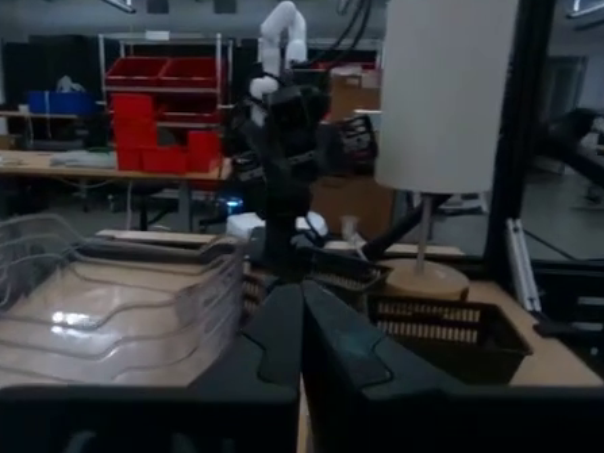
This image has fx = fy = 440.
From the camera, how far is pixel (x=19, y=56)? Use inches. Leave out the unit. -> 179.4
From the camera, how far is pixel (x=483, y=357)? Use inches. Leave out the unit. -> 17.6
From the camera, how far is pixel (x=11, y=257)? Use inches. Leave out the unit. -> 17.1
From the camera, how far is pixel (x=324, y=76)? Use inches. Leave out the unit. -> 24.0
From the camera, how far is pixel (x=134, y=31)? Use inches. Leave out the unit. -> 184.5
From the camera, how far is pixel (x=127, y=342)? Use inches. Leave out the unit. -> 11.5
